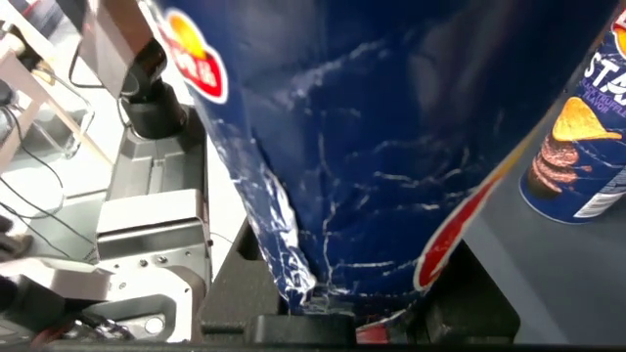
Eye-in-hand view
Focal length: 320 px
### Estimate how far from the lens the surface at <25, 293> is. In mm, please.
That's 273 millimetres.

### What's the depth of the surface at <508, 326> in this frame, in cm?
Roughly 7.0 centimetres.

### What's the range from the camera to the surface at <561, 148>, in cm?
23.5 centimetres from the camera.

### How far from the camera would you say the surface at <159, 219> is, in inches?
Close to 16.8 inches.

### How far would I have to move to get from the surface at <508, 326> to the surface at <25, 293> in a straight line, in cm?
That's roughly 36.0 centimetres.

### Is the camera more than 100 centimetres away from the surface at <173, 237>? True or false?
false

